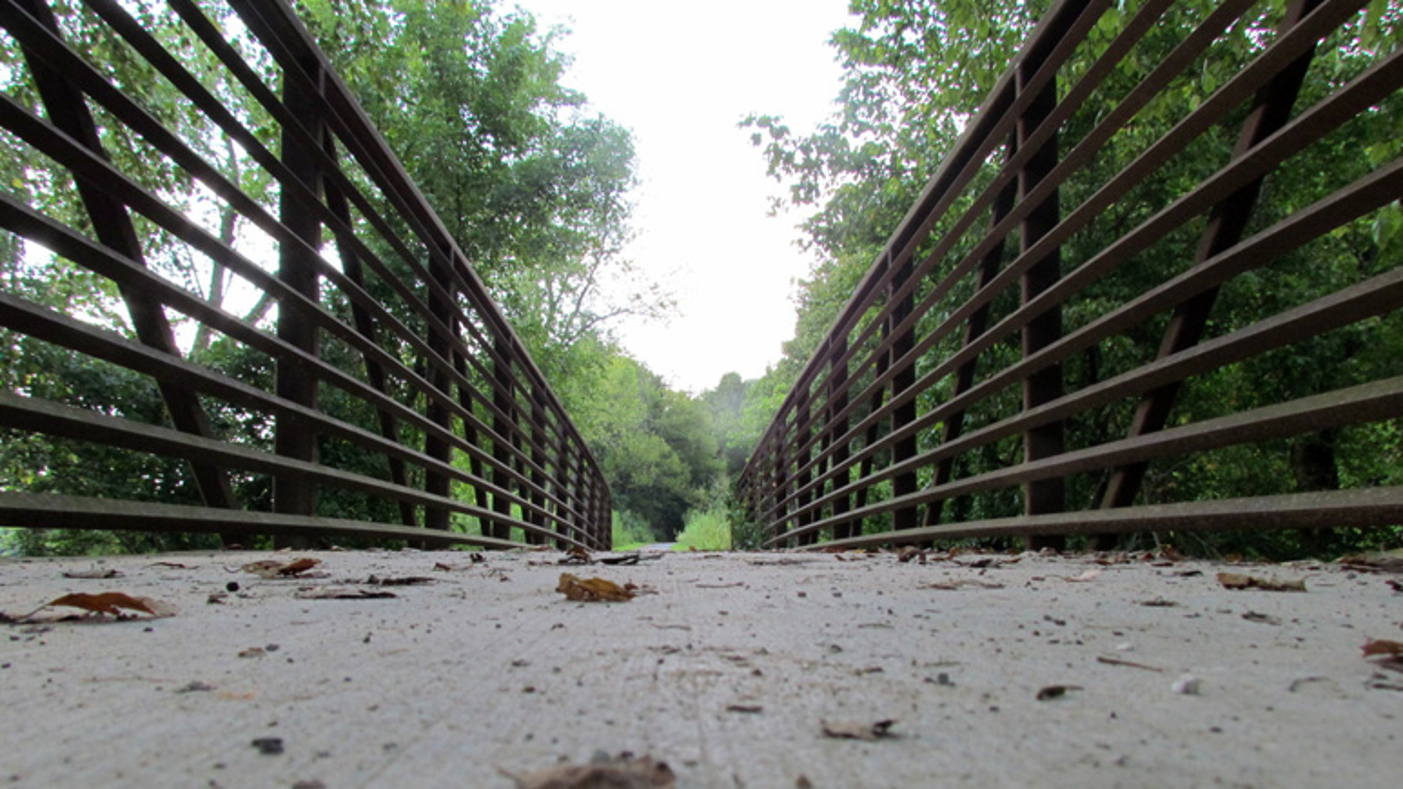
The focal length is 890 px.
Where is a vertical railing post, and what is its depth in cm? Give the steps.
Pixel: (1030, 291)
Edge pixels: (1037, 51), (1044, 545)
Apparent span = √((1044 - 1037)² + (545 - 51)²) = 494 px
Actual span ≈ 127.0 cm
Depth = focal length · actual span / apparent span = 890 · 127.0 / 494 = 228.8 cm
